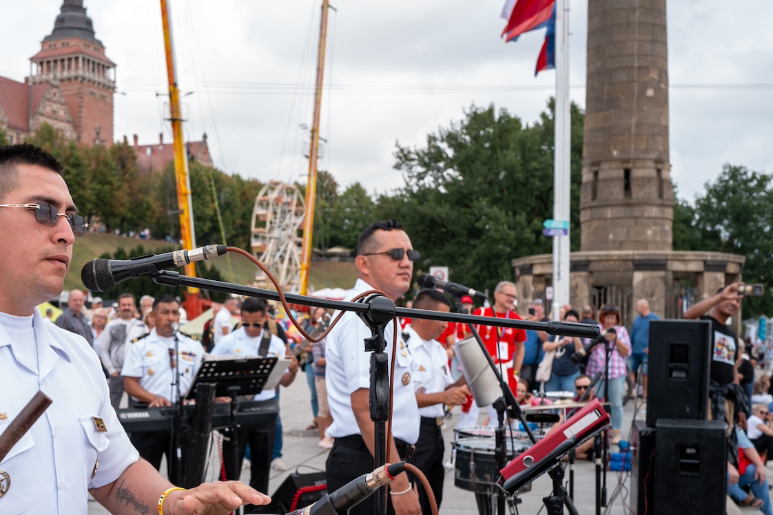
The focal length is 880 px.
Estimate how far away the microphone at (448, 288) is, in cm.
339.8
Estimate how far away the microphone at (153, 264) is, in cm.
244.3
